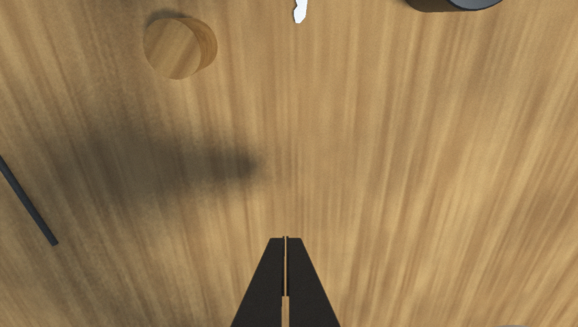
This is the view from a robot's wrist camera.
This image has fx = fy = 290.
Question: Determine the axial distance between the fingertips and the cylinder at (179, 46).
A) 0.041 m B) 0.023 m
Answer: A) 0.041 m

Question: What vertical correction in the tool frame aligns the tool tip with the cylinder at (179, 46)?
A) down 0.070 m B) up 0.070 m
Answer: B) up 0.070 m

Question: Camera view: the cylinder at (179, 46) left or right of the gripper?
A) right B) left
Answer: B) left

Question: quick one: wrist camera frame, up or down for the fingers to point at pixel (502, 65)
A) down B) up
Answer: B) up

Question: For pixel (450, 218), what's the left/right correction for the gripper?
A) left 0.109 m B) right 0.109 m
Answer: B) right 0.109 m

